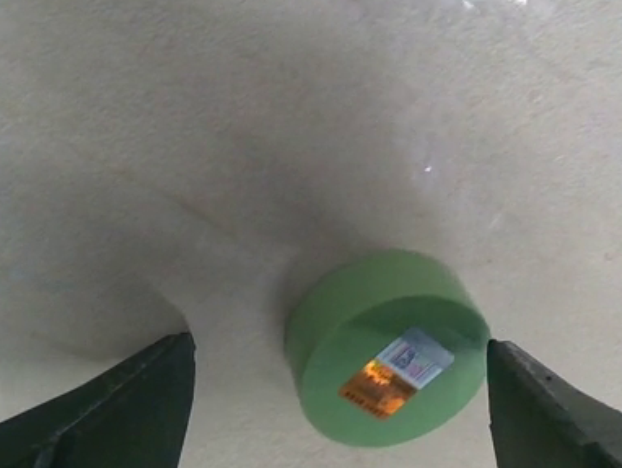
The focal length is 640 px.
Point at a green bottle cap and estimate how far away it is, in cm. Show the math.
Pixel: (386, 341)
Opposite edges: (299, 386), (475, 311)
Size in the image = sqrt((475 - 299)^2 + (386 - 311)^2) = 191 px
Real size: about 4.5 cm
Distance from the camera = focal length * real size / size in the image = 640 * 4.5 / 191 = 15.1 cm
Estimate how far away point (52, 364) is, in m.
0.143
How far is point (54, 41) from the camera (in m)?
0.110
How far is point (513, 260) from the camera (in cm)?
16.8
